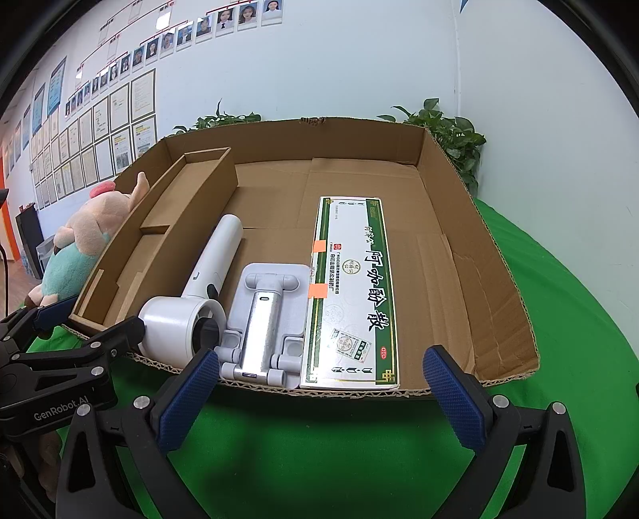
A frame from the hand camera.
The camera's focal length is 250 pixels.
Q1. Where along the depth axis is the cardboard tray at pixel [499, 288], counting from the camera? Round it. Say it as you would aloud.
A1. Fifteen centimetres.

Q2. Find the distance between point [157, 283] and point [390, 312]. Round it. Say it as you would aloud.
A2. Eighteen centimetres.

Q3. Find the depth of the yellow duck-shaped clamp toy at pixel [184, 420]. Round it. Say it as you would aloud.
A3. Not found.

